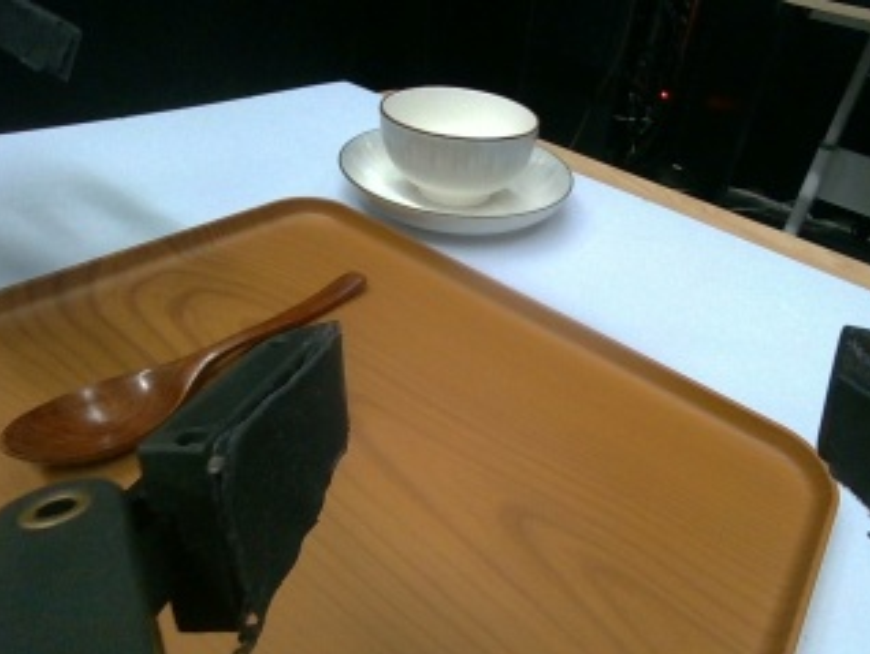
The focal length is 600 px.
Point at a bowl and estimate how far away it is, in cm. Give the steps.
Pixel: (474, 140)
Opposite edges: (387, 147), (532, 147)
Apparent span = 532 − 387 = 145 px
True span ≈ 10.1 cm
Depth = focal length × true span / apparent span = 600 × 10.1 / 145 = 41.8 cm
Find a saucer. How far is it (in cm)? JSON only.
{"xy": [534, 195], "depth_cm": 46.6}
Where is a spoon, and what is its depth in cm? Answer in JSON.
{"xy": [91, 422], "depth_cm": 23.7}
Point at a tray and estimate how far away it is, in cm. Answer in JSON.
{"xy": [575, 513], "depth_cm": 24.7}
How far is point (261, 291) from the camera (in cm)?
34.0
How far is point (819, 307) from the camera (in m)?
0.42
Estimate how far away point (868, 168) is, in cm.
157.4
